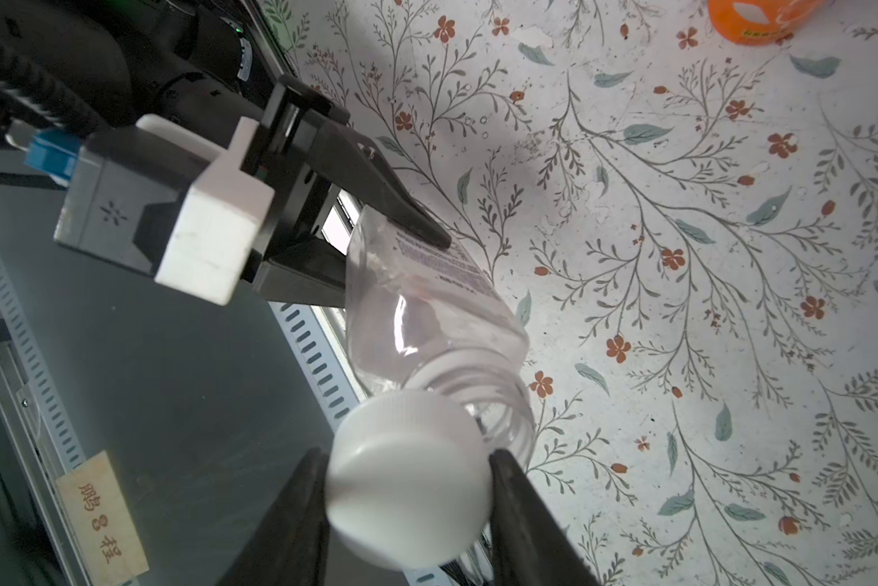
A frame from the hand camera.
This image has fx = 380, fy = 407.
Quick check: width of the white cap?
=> 0.035 metres.
